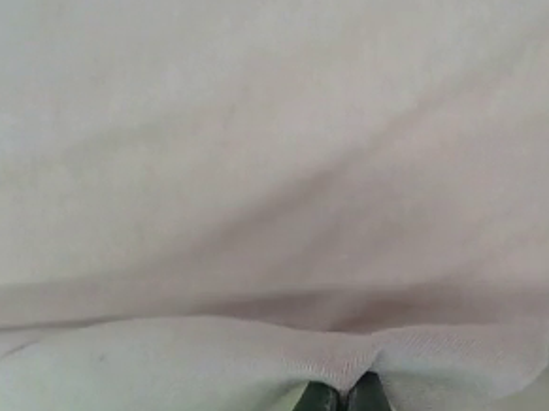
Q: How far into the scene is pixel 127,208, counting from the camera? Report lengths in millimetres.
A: The image puts pixel 127,208 at a depth of 285 millimetres.
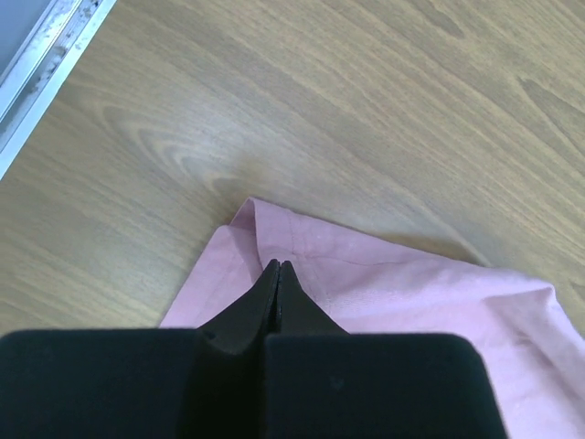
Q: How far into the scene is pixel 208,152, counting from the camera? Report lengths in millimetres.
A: The image puts pixel 208,152 at a depth of 214 millimetres.
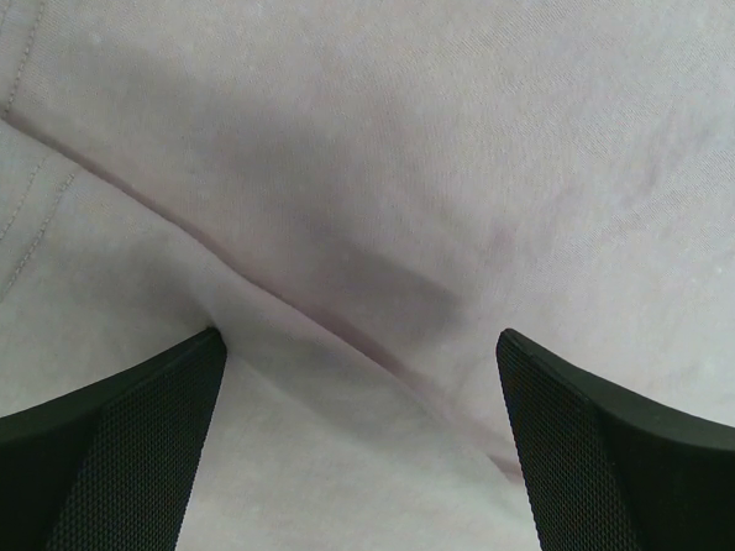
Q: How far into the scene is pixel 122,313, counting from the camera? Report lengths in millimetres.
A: The image puts pixel 122,313 at a depth of 146 millimetres.
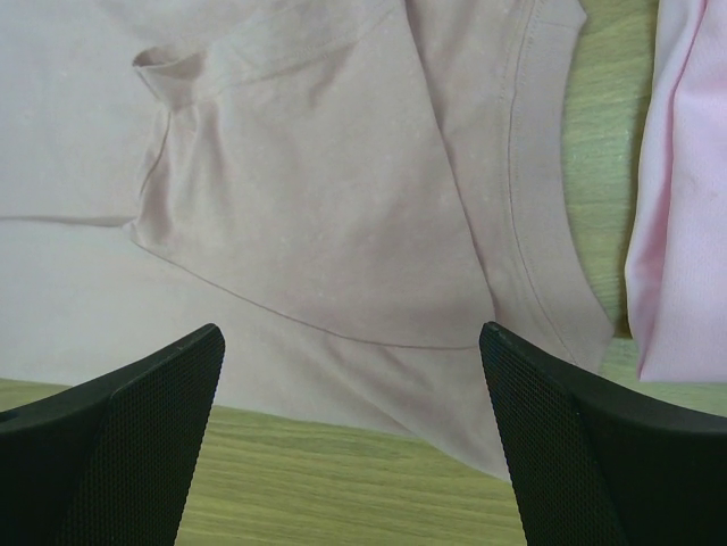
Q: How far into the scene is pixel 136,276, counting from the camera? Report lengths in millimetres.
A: The image puts pixel 136,276 at a depth of 290 millimetres.
